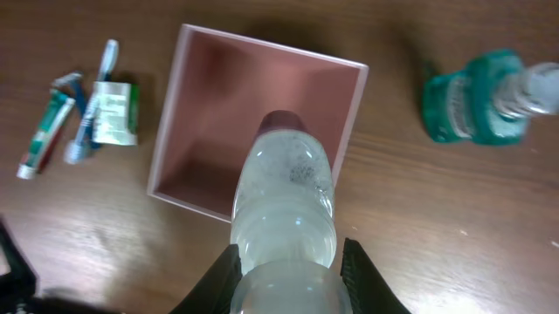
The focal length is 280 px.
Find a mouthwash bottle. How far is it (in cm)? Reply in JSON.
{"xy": [484, 99], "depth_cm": 21.9}
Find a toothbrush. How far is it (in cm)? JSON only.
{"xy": [76, 147], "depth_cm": 42.4}
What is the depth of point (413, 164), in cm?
35.6
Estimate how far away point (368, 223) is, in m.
0.371
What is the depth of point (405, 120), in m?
0.354
